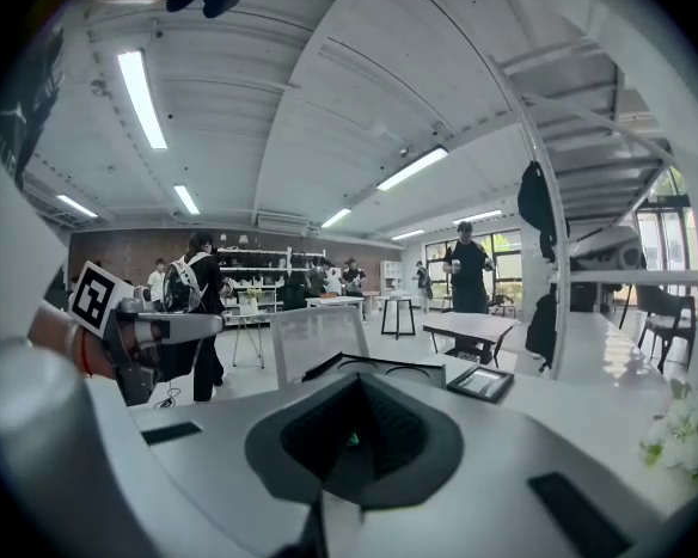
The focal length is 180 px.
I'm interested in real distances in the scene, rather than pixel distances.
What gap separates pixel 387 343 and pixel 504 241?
427.3 centimetres

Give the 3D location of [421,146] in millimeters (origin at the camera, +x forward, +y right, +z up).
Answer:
(2100, 990, 1898)

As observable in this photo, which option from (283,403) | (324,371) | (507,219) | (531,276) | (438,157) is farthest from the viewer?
(507,219)

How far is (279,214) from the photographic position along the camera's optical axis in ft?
14.01

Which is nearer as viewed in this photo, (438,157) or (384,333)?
(438,157)

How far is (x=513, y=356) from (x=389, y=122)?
11.514ft

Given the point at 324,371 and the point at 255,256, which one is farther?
the point at 255,256

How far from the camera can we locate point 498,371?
0.34 metres

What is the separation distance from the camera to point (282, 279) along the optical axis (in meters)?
4.58

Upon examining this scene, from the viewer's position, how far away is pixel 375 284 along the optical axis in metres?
5.43

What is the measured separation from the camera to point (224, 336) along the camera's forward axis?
3225 mm

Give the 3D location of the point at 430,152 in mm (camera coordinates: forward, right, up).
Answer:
(1759, 946, 1523)

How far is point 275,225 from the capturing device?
4539 mm

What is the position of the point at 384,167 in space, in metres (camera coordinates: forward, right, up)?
(2.701, 0.564, 1.868)

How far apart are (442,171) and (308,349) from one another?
11.110 feet

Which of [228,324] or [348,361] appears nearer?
[348,361]

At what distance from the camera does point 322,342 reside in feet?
2.73

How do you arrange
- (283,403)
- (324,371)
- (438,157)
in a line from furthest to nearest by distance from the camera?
(438,157) > (324,371) > (283,403)

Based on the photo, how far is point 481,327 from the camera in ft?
3.87

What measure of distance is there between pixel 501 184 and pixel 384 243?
135.63 inches

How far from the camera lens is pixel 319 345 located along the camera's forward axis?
0.82 metres

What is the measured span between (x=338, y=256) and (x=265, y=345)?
3290 mm

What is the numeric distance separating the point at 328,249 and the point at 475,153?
4224mm
